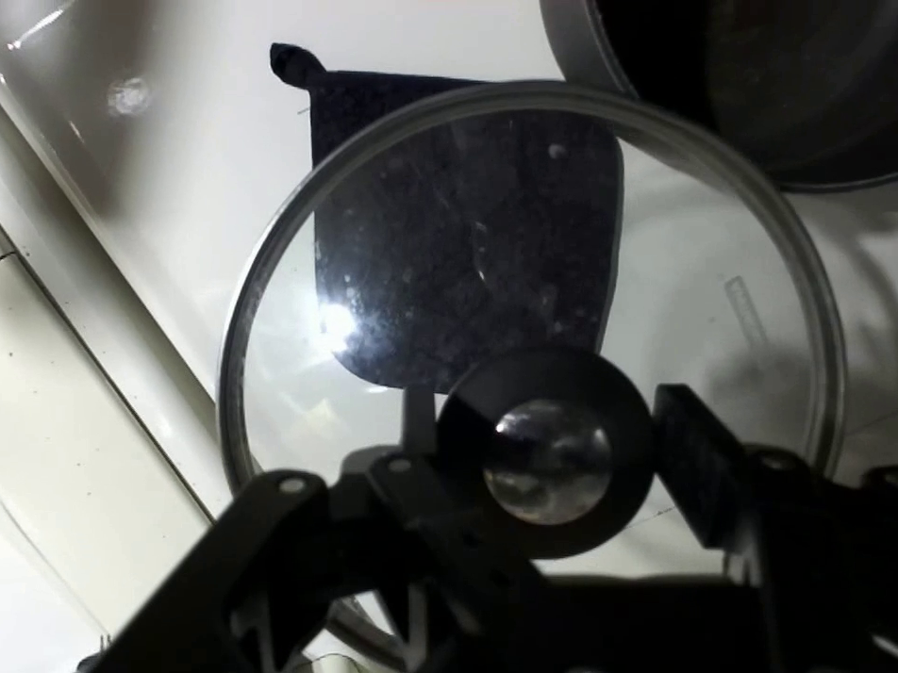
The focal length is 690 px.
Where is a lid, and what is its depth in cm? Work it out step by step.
Location: (533, 215)
Opposite edges: (240, 290), (823, 272)
Size in pixels = √((823 − 240)² + (290 − 272)²) = 583 px
Real size ≈ 16.7 cm
Distance from the camera = focal length × real size ÷ size in pixels = 690 × 16.7 ÷ 583 = 19.8 cm
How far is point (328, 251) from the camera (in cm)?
20.1
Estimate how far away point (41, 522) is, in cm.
41.7
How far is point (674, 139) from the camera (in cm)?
19.4
